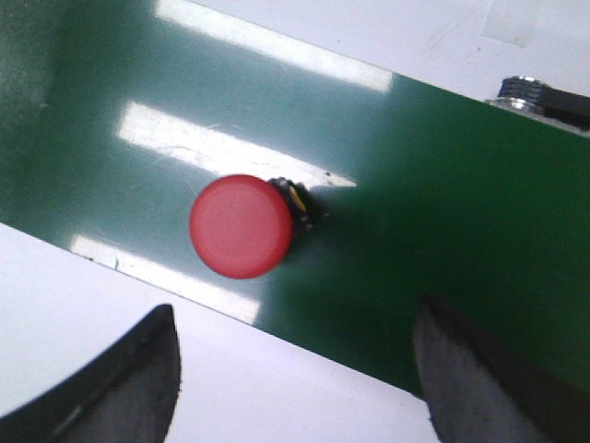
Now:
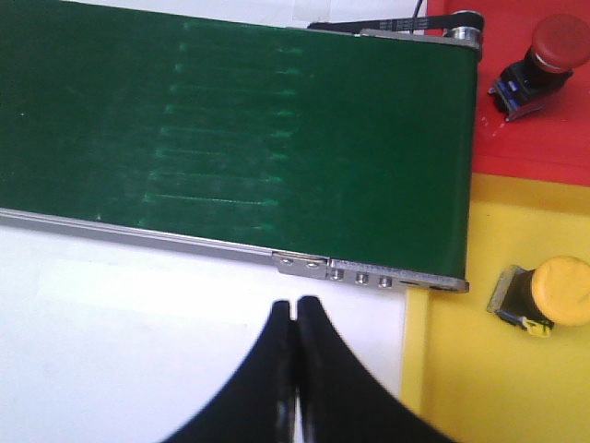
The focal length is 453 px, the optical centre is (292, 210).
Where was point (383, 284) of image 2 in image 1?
out of view
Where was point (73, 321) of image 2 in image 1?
hidden
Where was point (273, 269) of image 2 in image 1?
hidden
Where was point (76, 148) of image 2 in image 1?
hidden
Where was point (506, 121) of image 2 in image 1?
out of view
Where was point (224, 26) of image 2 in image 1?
[408, 86]
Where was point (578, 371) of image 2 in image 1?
out of view
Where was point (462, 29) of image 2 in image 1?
out of view
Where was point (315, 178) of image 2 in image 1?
[483, 321]
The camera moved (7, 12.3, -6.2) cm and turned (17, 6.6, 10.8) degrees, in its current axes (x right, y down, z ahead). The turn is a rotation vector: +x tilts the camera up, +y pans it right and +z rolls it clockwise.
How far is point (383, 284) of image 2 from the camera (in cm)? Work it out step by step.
Match in image 1: out of view, so can't triangulate
Depth by eye ~ 26.7 cm
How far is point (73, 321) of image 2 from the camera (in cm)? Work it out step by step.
Match in image 1: hidden, so can't triangulate
Depth by eye ~ 32.6 cm
